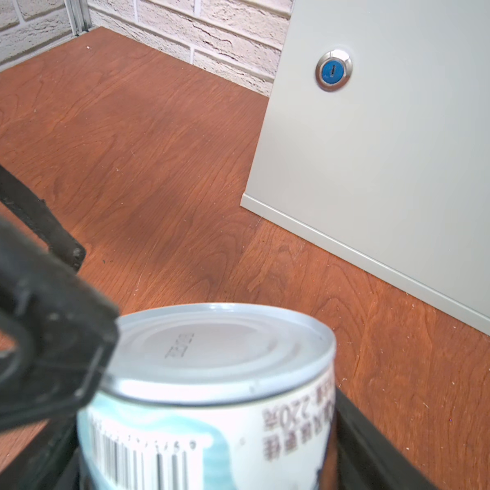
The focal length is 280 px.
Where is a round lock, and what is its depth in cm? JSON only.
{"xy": [335, 65], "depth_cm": 20.2}
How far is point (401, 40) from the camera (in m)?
0.177
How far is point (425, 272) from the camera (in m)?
0.282
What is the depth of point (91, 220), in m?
0.329
